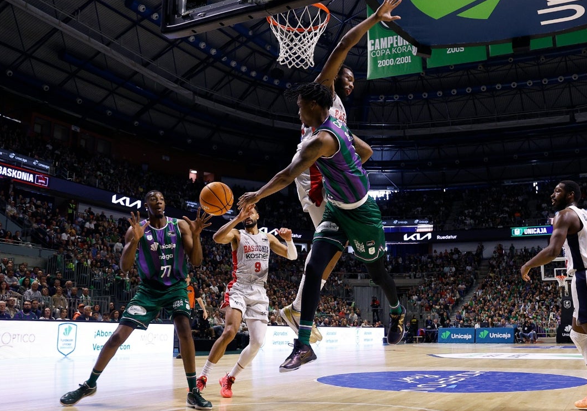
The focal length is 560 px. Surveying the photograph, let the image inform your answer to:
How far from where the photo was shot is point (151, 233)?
237 inches

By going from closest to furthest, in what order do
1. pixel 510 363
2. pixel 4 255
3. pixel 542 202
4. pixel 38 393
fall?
pixel 38 393, pixel 510 363, pixel 4 255, pixel 542 202

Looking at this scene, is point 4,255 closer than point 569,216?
No

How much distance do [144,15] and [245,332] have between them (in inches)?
552

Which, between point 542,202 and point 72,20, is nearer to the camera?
point 72,20

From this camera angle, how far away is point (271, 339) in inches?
760

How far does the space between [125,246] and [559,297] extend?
29593 millimetres

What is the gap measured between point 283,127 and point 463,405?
28.2 m

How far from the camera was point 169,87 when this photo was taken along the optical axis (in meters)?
26.1

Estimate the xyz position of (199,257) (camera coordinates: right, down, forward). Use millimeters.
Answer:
(-1007, 555, 5978)

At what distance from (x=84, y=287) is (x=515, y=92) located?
2725cm

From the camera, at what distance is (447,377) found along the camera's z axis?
9.09 m

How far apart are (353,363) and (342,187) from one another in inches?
359

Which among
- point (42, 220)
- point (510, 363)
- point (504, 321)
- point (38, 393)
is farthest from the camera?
point (504, 321)

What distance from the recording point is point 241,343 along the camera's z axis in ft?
56.3

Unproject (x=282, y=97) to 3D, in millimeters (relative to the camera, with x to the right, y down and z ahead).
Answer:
(-700, -6639, 34370)

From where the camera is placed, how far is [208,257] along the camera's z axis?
2962 centimetres

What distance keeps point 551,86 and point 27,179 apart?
28769 mm

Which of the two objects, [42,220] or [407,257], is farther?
[407,257]

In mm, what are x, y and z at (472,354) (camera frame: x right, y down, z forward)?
(5217, 4344, 16459)

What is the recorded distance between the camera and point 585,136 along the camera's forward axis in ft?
123

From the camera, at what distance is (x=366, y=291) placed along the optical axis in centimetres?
3868

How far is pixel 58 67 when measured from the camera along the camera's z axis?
85.4 ft
